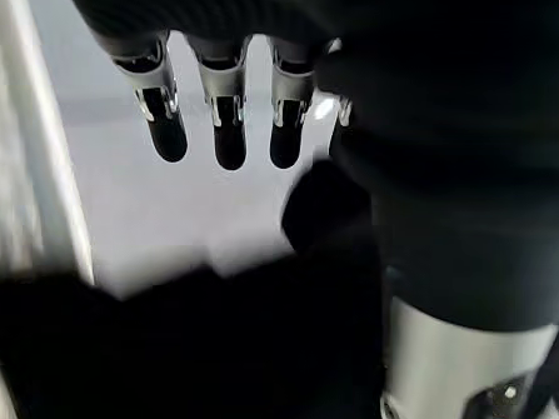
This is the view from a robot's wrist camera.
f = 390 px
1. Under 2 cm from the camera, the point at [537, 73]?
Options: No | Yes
No
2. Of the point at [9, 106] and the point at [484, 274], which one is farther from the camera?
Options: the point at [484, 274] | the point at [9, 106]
the point at [9, 106]
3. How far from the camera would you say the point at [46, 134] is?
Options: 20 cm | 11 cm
20 cm
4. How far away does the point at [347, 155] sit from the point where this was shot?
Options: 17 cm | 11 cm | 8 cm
8 cm
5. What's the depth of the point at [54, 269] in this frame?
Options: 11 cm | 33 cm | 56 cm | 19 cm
19 cm
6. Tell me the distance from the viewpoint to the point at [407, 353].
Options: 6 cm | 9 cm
9 cm
